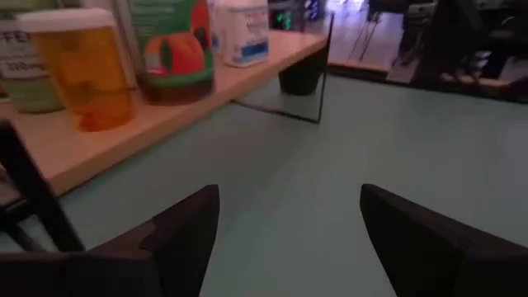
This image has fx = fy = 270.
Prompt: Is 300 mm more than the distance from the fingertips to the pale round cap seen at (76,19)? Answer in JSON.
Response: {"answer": true}

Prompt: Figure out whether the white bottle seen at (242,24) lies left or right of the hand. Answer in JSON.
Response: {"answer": "left"}

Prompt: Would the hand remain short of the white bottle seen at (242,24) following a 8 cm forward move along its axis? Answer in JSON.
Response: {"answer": true}

